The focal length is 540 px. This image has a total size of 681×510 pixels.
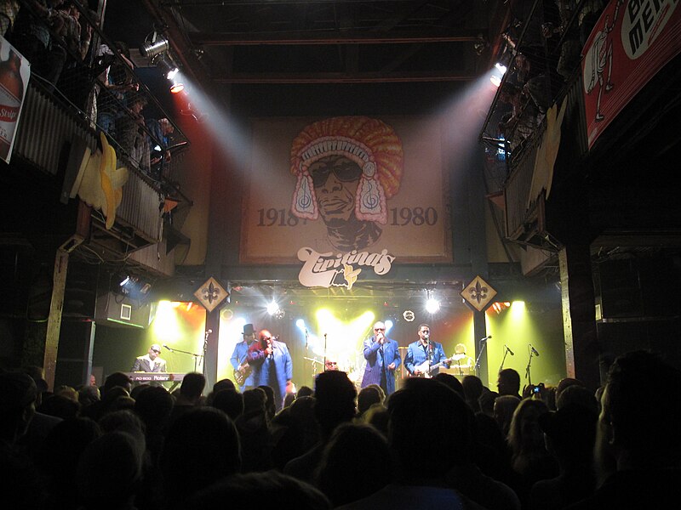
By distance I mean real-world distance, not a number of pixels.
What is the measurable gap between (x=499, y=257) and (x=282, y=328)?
11520mm

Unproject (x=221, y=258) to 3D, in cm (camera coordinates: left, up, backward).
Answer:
(339, -11, -1548)

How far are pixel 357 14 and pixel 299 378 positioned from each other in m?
14.7

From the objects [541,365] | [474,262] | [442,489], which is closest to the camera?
[442,489]

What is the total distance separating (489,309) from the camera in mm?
19094

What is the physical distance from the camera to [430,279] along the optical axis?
14969mm

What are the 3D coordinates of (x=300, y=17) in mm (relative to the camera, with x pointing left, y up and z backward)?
(1198, 7048, -16078)

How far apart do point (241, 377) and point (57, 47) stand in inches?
389

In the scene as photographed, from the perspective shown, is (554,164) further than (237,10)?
No

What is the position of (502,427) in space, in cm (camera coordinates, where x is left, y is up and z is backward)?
(-156, -166, -521)

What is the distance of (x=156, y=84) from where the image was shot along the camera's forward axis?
1620 centimetres

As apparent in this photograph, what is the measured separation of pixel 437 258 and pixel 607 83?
9.58 meters

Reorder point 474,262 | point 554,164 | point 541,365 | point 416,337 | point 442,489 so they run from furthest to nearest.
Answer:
point 416,337 > point 541,365 > point 474,262 > point 554,164 > point 442,489

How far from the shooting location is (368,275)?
15.1m

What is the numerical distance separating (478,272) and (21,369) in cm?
1109

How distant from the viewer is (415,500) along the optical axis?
1.77m

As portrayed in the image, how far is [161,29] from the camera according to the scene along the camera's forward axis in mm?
12328

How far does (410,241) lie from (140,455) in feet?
43.5

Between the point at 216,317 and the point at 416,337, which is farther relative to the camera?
the point at 416,337

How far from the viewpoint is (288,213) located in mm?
15727

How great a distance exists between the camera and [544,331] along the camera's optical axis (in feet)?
56.7

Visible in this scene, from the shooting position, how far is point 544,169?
7.99 m

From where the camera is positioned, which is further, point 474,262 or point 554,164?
point 474,262
